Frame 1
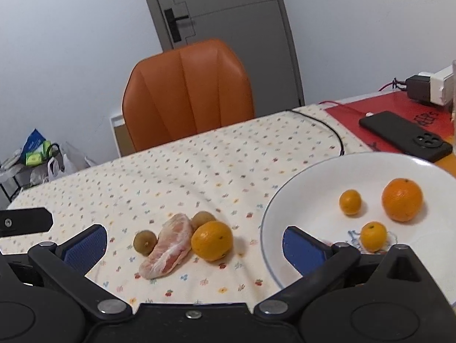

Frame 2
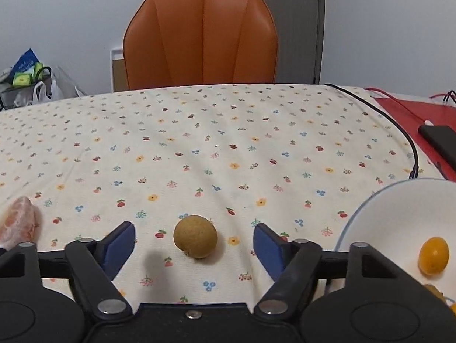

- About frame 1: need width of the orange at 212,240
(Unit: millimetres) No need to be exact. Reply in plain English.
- 39 mm, roughly.
